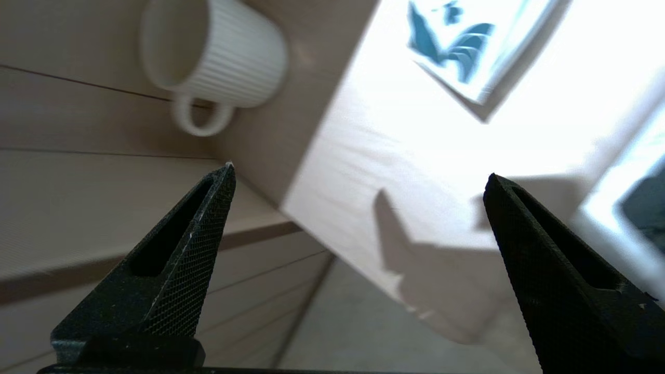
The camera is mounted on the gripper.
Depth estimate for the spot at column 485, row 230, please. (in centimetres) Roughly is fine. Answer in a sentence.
The distance from the camera to the spot at column 485, row 230 is 25 cm.

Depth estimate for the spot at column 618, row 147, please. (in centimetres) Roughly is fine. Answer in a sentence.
The distance from the camera to the spot at column 618, row 147 is 21 cm.

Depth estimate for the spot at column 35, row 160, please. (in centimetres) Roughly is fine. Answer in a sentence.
The distance from the camera to the spot at column 35, row 160 is 23 cm.

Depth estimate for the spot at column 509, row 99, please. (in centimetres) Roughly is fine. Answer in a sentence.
The distance from the camera to the spot at column 509, row 99 is 24 cm.

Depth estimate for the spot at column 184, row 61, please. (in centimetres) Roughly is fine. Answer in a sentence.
The distance from the camera to the spot at column 184, row 61 is 27 cm.

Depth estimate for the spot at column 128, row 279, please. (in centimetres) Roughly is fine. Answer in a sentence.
The distance from the camera to the spot at column 128, row 279 is 7 cm.

